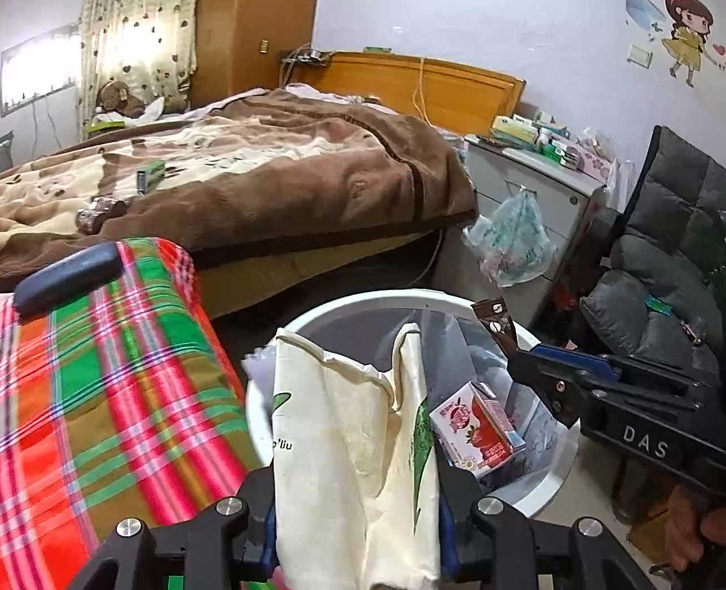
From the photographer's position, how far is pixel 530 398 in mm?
261

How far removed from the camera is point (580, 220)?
30.07 inches

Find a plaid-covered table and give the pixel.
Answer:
[57,407]

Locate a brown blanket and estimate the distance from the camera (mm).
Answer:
(254,182), 646 mm

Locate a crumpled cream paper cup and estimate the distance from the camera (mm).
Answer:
(349,463), 91 mm

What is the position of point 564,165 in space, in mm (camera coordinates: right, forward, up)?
(605, 877, 421)

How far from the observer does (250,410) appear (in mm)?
203

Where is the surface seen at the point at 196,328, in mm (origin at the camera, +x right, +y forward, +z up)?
(-146, 278, -26)

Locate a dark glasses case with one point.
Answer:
(68, 280)

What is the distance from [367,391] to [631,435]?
97mm

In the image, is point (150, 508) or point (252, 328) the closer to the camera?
point (150, 508)

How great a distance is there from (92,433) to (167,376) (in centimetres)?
7.2

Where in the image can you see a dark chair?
[675, 272]

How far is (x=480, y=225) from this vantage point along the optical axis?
0.94 meters

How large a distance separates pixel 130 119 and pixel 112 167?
4.375ft

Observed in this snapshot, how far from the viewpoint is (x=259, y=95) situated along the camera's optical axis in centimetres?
167.2

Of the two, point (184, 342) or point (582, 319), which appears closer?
point (184, 342)

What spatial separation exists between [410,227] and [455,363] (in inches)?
25.60

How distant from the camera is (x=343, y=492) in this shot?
81mm

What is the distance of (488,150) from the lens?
859 millimetres

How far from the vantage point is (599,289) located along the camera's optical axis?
0.54 metres

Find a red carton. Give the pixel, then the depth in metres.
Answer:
[479, 426], 0.244 metres
